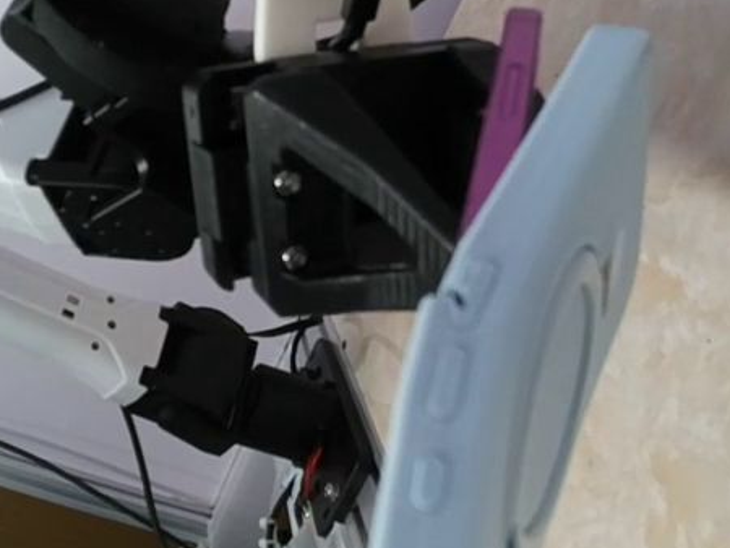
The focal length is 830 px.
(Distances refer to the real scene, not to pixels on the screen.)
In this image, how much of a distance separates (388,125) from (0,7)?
57.5 centimetres

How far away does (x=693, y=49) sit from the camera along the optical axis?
353mm

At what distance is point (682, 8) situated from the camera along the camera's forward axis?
372 mm

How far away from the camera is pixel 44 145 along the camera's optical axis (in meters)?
0.349

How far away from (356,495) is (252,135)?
364 mm

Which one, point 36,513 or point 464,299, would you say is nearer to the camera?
point 464,299

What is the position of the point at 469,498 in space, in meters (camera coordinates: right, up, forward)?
(0.011, -0.024, 0.088)

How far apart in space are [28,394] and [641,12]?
2.202ft

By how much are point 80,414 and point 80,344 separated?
342mm

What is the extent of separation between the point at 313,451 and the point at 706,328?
1.173 ft

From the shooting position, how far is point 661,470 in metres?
0.283

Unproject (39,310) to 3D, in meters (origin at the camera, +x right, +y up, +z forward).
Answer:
(-0.201, -0.022, 0.493)

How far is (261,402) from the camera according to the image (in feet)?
1.897

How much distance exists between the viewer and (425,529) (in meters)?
0.084

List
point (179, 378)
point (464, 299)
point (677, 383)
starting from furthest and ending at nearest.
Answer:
point (179, 378) → point (677, 383) → point (464, 299)

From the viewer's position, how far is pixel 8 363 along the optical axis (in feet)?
2.561

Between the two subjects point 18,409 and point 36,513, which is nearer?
point 18,409

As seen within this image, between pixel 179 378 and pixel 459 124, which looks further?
pixel 179 378

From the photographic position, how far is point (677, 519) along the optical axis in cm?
26.6

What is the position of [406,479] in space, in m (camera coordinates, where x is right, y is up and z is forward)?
(0.004, -0.022, 0.089)

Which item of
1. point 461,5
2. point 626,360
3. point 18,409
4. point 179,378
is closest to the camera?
point 626,360

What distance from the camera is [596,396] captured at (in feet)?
1.100

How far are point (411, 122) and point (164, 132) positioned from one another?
132mm
